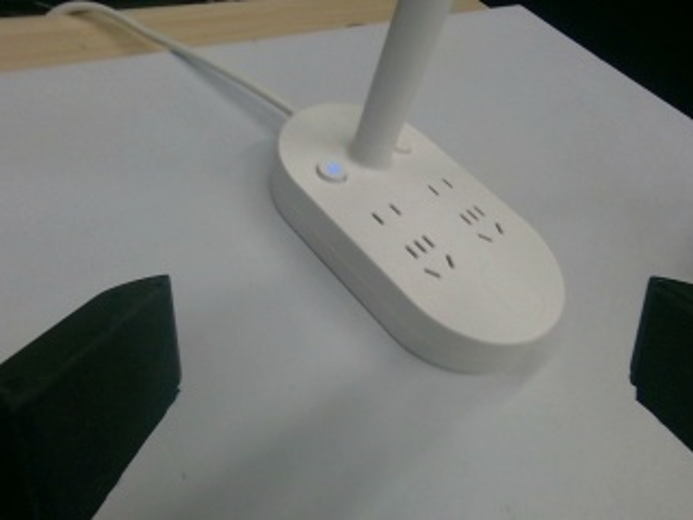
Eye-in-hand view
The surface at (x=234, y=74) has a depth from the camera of 31 centimeters.
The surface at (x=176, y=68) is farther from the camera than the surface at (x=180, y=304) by 11 centimeters.
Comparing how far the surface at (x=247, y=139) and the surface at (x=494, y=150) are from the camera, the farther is the surface at (x=494, y=150).
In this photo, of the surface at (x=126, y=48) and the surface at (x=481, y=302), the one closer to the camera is the surface at (x=481, y=302).
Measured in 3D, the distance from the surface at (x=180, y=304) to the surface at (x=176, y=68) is 19 centimeters.
